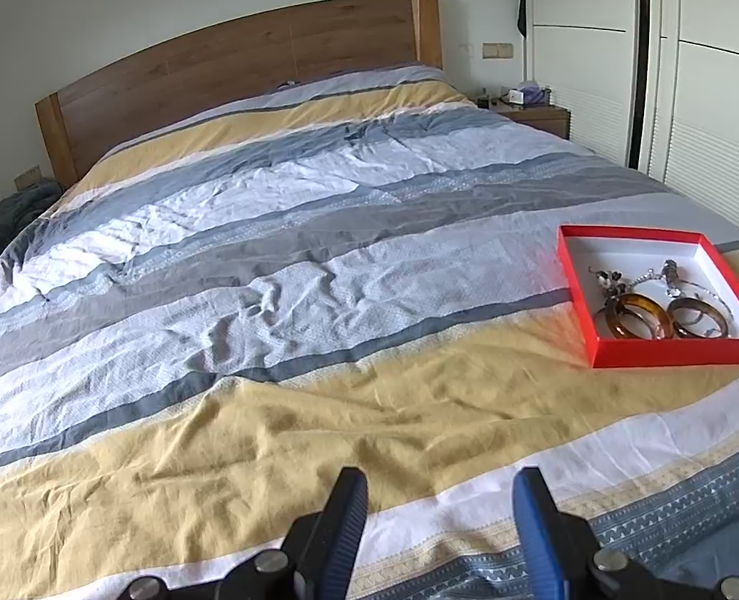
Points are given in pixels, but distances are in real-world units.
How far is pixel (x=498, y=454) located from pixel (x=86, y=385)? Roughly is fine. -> approx. 18 in
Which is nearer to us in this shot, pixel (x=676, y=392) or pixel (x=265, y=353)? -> pixel (x=676, y=392)
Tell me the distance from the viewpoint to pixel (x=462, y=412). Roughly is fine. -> approx. 13 in
